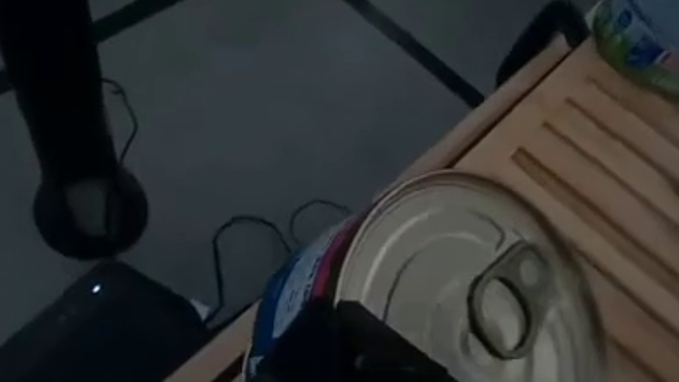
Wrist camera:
Q: At what distance from the camera does the spot at column 167, row 174 appear, in meters?
A: 1.39
Q: Estimate the distance between the camera and the spot at column 127, row 148. (Unit: meters)
A: 1.40
Q: Work out how far the spot at column 369, row 116 is from the camera's viewpoint. (Unit: meters)
A: 1.64
Q: What's the camera's distance to the spot at column 225, row 198, in meters?
A: 1.39
Q: In this image, is the spot at column 53, row 237 over 0.87 m away from the camera? Answer yes or no.
A: Yes
Q: How far does the camera sit from the spot at column 248, row 155, in meters?
A: 1.47
Q: Estimate how far from the lens the spot at column 665, row 272 is. (Unit: meters)
A: 0.28
Q: Can you measure the spot at column 369, row 116 to the spot at column 53, row 237, in meters?
A: 0.89
